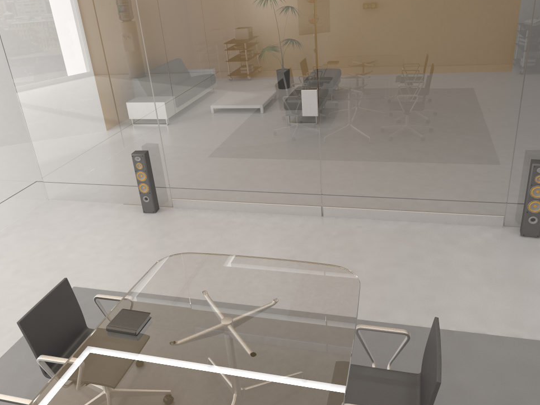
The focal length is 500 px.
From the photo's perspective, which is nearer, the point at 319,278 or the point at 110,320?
the point at 110,320

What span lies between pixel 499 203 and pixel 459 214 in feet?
1.19

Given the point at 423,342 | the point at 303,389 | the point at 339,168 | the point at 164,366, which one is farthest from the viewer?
the point at 339,168

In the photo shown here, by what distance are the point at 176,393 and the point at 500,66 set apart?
3.57m

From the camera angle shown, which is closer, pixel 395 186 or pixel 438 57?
pixel 438 57

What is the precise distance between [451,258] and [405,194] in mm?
803

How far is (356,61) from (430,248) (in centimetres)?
179

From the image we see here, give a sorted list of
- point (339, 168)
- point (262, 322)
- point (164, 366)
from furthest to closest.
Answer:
point (339, 168)
point (262, 322)
point (164, 366)

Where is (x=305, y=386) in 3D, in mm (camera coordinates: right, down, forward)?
(156, 811, 2198)

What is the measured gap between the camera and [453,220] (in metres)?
4.80

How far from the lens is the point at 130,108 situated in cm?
522

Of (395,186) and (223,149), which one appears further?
(223,149)

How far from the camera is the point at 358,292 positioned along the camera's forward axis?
2775 mm

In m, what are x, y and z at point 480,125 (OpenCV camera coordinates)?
(1.83, -0.67, 4.35)

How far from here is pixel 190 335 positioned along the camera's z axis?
256cm

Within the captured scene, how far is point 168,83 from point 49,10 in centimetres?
142

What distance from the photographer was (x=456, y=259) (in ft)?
14.0

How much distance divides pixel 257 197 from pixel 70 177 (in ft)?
7.61

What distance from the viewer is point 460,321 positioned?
357 centimetres

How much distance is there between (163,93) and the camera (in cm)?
503

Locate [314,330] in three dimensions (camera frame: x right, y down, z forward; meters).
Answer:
(0.23, 0.65, 2.53)

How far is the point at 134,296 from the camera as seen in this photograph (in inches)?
114

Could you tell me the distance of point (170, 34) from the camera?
4.73m
